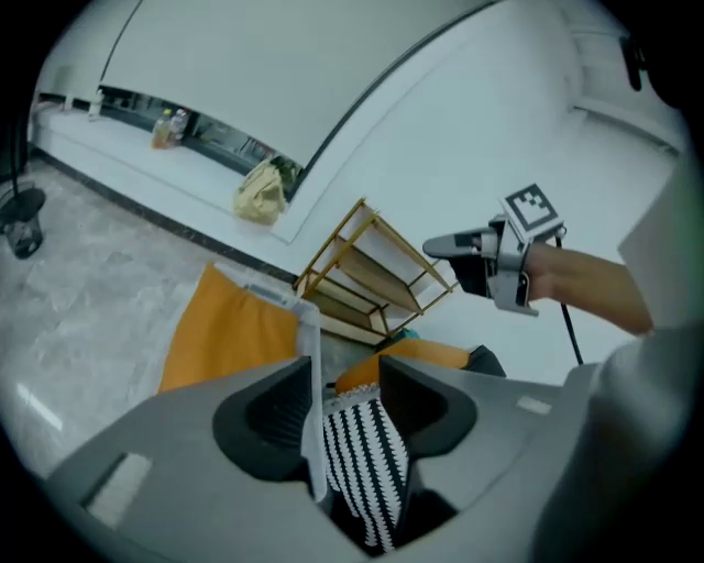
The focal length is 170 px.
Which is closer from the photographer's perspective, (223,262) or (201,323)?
(201,323)

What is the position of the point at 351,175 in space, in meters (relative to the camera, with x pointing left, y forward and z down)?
(-0.006, 0.696, -0.488)

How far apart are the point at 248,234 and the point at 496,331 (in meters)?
1.48

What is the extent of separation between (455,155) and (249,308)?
115.4 centimetres

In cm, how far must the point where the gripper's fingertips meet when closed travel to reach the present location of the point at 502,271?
20.0

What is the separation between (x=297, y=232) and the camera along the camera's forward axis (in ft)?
2.75

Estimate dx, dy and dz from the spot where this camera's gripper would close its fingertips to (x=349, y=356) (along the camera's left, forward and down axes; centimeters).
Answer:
(1.3, 86.3, 42.2)

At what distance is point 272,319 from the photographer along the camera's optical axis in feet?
1.70

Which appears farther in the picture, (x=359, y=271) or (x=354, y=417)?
(x=359, y=271)

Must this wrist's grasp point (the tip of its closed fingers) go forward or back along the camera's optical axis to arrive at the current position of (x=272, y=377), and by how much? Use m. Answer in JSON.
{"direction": "back", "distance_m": 0.048}

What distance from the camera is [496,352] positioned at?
2.296ft

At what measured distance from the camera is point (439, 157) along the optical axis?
2.190 ft

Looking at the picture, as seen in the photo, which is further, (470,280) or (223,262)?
(223,262)

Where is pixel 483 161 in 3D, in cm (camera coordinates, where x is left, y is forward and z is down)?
(-76.3, 67.3, -68.4)

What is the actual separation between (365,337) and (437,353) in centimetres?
61.8

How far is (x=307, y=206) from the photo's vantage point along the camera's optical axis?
2.449 ft

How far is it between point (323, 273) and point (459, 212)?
35.91 inches

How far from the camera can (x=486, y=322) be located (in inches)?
31.71

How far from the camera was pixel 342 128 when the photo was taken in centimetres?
55.3

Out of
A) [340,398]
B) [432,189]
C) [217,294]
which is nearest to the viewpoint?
[217,294]

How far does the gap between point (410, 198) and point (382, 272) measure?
1.509 ft

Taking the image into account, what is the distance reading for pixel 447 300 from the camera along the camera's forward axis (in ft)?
3.48

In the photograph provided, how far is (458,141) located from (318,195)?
0.77 meters

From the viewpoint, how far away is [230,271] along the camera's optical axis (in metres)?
0.50

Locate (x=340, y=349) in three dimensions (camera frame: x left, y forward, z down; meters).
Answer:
(0.059, 0.967, 0.422)

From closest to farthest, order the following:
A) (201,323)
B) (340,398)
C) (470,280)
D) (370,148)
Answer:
(470,280)
(201,323)
(340,398)
(370,148)

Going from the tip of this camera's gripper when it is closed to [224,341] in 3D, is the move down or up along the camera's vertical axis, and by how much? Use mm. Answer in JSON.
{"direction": "down", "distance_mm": 100}
